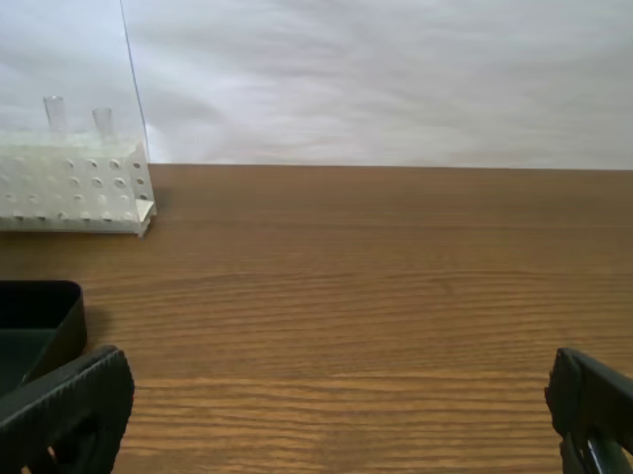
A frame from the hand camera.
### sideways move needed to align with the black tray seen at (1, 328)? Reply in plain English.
I'd say 10.5 inches to the left.

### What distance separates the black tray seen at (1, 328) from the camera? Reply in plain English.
12.7 inches.

